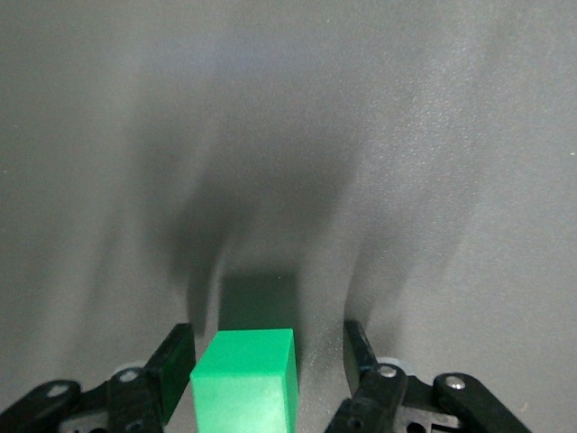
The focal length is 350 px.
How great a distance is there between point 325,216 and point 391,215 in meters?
0.027

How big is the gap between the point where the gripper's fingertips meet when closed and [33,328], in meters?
0.113

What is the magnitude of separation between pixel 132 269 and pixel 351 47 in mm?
133

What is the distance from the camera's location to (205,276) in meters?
0.155

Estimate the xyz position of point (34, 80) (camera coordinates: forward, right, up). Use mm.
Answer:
(148, -110, 60)

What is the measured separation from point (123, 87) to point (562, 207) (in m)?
0.187

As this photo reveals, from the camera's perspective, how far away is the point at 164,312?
15.9 cm

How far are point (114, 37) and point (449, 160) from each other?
14.6 centimetres

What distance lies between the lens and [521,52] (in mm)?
132

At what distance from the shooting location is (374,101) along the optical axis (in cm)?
13.9

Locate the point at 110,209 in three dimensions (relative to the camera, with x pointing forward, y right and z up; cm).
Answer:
(15.4, -8.0, 0.5)

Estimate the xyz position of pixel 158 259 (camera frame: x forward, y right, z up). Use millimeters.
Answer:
(155, -59, -17)

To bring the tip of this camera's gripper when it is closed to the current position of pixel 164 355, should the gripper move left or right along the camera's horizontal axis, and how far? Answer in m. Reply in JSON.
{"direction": "left", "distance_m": 0.036}

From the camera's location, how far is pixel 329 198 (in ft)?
0.480

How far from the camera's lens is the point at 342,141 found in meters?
0.143

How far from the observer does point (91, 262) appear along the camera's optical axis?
0.158 metres

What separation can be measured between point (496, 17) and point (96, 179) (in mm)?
175

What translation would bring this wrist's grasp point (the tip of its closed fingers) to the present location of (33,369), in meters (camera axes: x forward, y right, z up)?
(0.003, -0.114, -0.010)

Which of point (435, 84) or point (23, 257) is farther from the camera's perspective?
point (23, 257)

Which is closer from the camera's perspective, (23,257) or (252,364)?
(252,364)

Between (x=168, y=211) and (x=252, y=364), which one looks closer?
(x=252, y=364)

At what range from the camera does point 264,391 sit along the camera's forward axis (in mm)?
125

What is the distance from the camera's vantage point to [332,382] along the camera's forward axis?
157 millimetres

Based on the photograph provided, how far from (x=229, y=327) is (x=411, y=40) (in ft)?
0.465
